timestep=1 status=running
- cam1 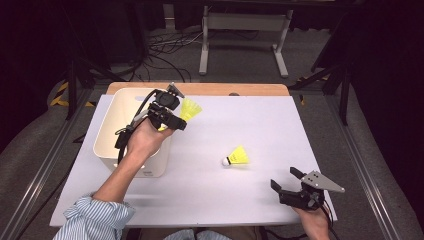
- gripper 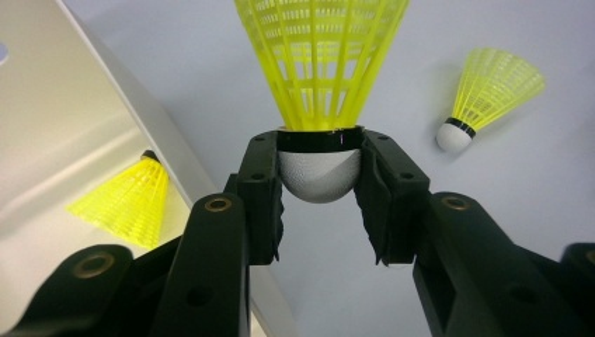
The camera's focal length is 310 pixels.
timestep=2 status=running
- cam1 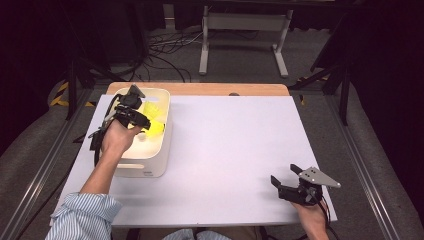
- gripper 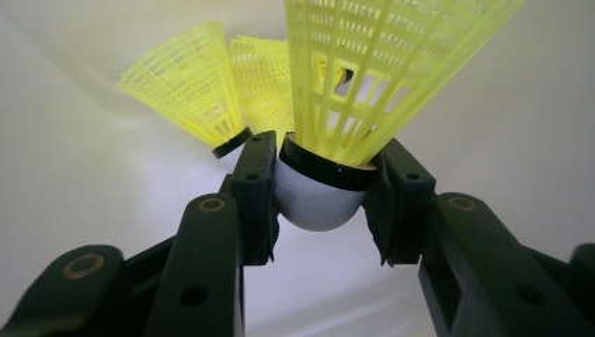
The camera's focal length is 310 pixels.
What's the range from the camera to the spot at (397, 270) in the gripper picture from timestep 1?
Approx. 25.7 centimeters
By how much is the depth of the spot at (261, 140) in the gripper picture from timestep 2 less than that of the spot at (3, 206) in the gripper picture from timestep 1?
12.7 centimeters
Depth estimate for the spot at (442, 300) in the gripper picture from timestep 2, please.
Approx. 6.9 centimeters
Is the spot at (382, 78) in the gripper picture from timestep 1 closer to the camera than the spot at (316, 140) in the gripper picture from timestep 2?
Nope
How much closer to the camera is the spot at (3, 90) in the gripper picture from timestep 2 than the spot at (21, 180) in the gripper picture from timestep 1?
4.4 centimeters
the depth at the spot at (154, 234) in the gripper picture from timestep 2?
Approx. 19.7 centimeters
